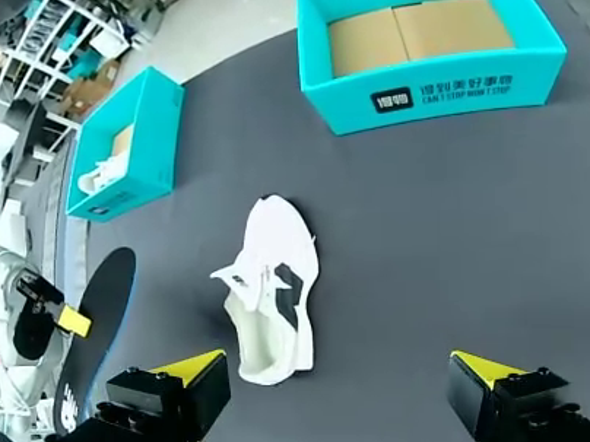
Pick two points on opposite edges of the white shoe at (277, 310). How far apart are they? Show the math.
Actual size ≈ 25.3 cm
Endpoints: (249, 216), (295, 371)
Size in pixels = √((295 − 249)² + (371 − 216)²) = 162 px
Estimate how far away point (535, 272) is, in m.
0.38
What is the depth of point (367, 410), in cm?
43.0
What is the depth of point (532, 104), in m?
0.39
